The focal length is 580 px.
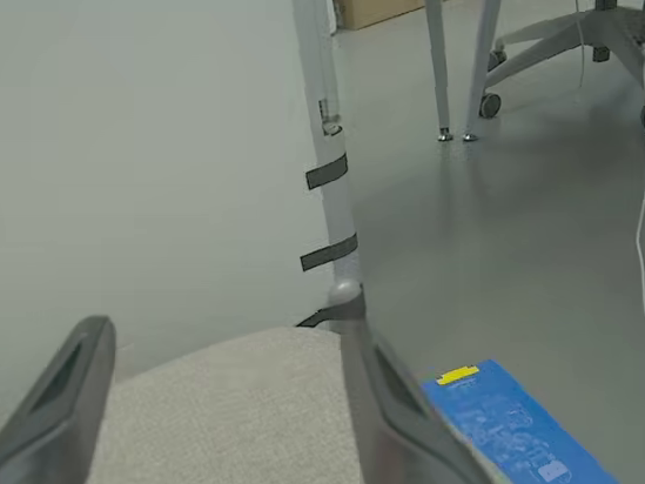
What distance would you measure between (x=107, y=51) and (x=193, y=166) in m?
0.128

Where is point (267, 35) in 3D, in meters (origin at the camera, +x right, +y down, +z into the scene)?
(-0.049, -0.179, 0.513)

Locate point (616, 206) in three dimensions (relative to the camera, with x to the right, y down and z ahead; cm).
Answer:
(62.9, -7.4, 140.3)

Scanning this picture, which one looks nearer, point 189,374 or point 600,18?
point 189,374

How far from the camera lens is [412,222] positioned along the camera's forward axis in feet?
4.802

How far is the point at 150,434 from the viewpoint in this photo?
340 millimetres

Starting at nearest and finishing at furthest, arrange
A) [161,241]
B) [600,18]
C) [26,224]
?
[26,224] → [161,241] → [600,18]

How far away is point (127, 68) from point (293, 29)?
0.493ft

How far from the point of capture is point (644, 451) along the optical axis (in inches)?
33.36

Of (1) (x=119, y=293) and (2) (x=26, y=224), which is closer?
(2) (x=26, y=224)

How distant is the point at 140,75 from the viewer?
1.565ft

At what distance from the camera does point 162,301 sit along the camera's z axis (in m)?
0.584

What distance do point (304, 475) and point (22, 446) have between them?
26.6 centimetres

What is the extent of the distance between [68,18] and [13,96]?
77 mm

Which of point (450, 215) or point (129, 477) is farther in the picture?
point (450, 215)

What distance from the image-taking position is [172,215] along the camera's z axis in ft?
1.793

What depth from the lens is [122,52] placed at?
462mm

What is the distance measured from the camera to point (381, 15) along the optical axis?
296.1 cm

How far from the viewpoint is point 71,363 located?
8.6 centimetres

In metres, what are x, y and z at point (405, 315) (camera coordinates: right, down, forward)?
(0.158, 0.146, 1.175)

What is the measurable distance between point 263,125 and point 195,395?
278 mm

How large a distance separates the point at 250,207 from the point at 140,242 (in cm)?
11.7

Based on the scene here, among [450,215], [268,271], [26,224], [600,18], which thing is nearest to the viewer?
[26,224]
